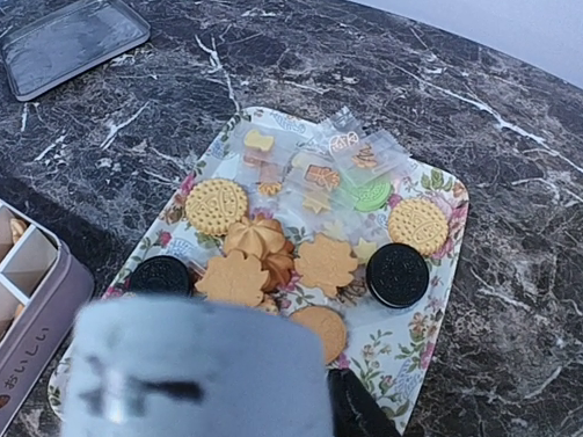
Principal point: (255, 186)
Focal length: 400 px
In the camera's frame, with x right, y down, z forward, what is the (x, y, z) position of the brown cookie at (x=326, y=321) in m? [0.046, 0.087, 0.242]
